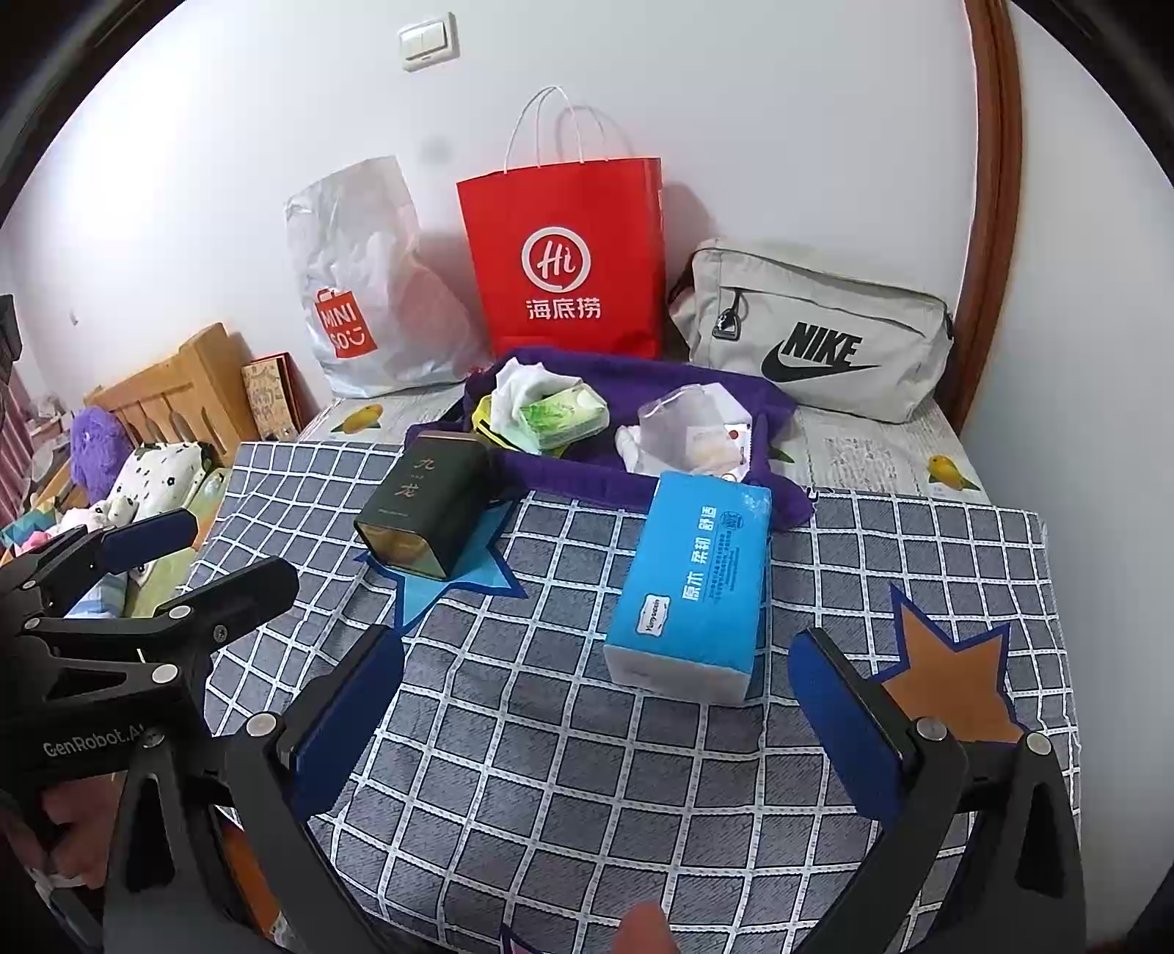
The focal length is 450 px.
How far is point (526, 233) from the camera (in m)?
0.466
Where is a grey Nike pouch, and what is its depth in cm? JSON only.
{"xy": [862, 346], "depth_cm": 43.4}
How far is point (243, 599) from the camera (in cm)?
9.8
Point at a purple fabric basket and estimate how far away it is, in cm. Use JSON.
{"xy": [588, 472], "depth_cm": 38.7}
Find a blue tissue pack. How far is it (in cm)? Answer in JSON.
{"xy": [682, 630], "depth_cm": 24.8}
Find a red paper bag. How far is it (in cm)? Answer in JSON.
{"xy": [564, 240], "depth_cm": 46.3}
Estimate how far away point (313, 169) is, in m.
0.502
